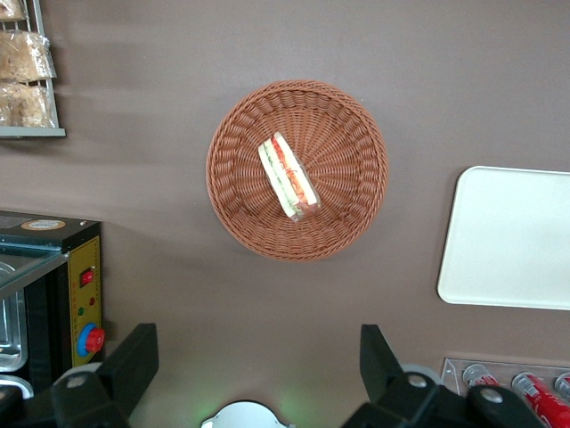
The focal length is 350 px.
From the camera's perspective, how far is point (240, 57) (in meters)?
0.567

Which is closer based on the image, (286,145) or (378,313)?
(286,145)

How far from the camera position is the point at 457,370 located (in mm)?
708

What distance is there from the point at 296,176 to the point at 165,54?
11.84 inches

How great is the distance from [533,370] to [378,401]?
0.829 meters

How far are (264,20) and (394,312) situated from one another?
57.5 cm

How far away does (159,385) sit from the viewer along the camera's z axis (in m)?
0.718

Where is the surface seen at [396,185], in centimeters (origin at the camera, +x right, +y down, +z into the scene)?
(19.6, -5.9, 61.9)

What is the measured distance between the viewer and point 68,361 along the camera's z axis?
56.9 cm

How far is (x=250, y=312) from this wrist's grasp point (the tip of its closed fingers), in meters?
0.535

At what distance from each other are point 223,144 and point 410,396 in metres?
0.509

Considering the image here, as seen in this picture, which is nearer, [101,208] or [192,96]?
[192,96]

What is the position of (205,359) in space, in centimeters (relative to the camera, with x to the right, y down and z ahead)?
(-16.8, 28.8, 70.4)

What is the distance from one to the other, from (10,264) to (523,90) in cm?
83.6

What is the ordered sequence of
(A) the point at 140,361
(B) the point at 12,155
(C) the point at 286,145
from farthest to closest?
(B) the point at 12,155 → (C) the point at 286,145 → (A) the point at 140,361

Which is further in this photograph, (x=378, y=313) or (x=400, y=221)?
(x=378, y=313)

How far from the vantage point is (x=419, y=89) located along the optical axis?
58.0 cm

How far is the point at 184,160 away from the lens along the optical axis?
607mm

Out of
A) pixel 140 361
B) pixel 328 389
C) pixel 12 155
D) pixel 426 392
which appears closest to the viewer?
pixel 426 392

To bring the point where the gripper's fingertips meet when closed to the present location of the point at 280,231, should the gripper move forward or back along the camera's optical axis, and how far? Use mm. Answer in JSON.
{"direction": "forward", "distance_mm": 458}

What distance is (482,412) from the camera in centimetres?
8.9

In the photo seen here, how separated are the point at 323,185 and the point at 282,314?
0.879 ft

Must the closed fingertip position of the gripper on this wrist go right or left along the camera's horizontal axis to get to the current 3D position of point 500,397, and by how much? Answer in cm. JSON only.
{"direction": "right", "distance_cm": 7.0}

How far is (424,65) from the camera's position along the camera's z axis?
0.571 metres

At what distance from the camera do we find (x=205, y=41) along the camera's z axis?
0.561 metres

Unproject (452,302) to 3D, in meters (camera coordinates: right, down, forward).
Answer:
(0.321, 0.163, 0.668)

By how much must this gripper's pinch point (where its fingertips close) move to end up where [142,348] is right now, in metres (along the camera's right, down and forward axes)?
(-0.044, -0.002, -0.031)
